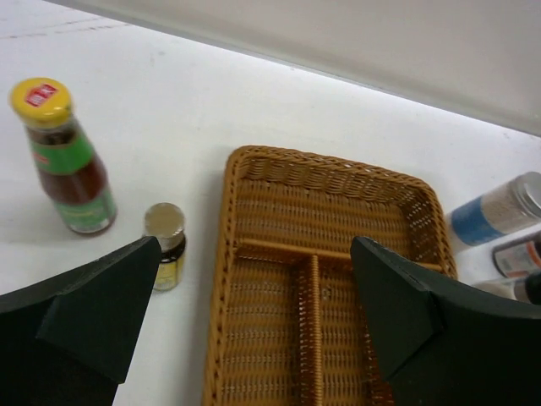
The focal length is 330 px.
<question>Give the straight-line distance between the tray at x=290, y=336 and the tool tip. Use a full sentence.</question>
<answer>The distance from the fingertips to the tray at x=290, y=336 is 25.2 cm.</answer>
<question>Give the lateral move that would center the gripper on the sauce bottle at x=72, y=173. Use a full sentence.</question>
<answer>To be in line with the sauce bottle at x=72, y=173, the fingertips should slide 14.3 cm to the left.</answer>
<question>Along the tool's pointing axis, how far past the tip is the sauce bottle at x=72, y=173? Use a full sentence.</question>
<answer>Moving straight along its axis, the tool tip reaches the level of the sauce bottle at x=72, y=173 after 9.8 cm.</answer>
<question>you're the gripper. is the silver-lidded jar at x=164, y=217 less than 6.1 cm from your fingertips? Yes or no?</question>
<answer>no</answer>
